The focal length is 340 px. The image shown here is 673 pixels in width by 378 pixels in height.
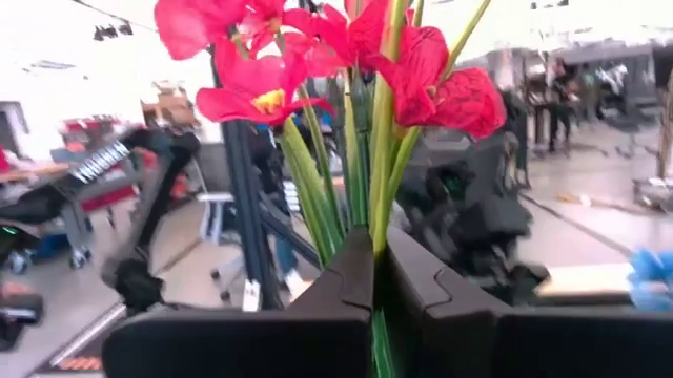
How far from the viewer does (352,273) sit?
0.071 meters

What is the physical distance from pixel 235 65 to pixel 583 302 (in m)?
0.687

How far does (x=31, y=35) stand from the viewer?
333.9 cm

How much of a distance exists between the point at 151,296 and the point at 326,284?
27.30 inches

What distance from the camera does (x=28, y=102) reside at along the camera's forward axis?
3418mm

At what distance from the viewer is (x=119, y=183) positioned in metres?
3.950

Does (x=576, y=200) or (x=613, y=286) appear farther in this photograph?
(x=576, y=200)

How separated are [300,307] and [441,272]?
0.032 m

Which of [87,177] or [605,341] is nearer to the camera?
[605,341]

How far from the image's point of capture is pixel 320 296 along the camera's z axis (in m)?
0.062

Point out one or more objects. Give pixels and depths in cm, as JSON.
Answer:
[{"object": "red artificial blossom spray", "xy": [347, 63], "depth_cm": 10.3}]

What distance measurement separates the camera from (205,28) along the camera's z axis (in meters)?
0.106

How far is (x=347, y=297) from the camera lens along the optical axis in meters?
0.062

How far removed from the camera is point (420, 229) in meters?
0.347

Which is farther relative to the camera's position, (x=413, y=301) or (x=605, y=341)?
(x=413, y=301)

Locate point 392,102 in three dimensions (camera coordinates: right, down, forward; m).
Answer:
(0.016, -0.025, 0.097)

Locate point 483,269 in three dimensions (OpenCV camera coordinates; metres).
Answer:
(0.138, 0.076, 0.317)
